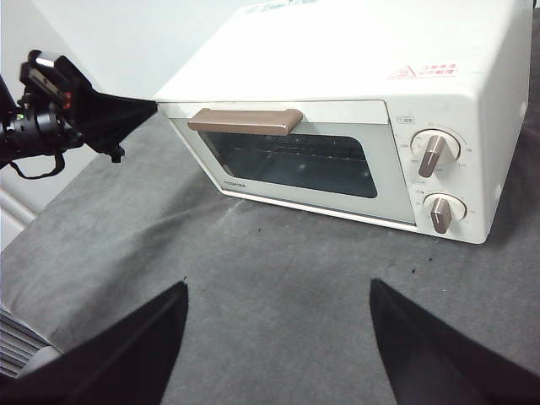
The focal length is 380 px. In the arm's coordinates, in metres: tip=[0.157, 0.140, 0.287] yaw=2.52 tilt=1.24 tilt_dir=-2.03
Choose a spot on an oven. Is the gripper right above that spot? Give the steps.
Oven: at (337, 67)
Spot straight below the gripper: below the picture
Offset right in the picture ≈ 0.033 m
Offset up in the picture ≈ 0.256 m
Picture right, in the arm's axes = (cos(yaw), sin(yaw)) = (cos(2.52), sin(2.52)) = (-0.813, 0.582)
Picture up, in the arm's axes = (-sin(yaw), cos(yaw)) = (-0.582, -0.813)
Move = offset right × picture right + offset up × picture up = 0.033 × (-0.813, 0.582) + 0.256 × (-0.582, -0.813) = (-0.176, -0.189) m
Target = tip + move = (0.157, 0.140) + (-0.176, -0.189) = (-0.019, -0.049) m
Distance to move = √((-0.176)² + (-0.189)²) = 0.258 m
Lined up (within 0.02 m)? 0.258 ≥ 0.02, so no
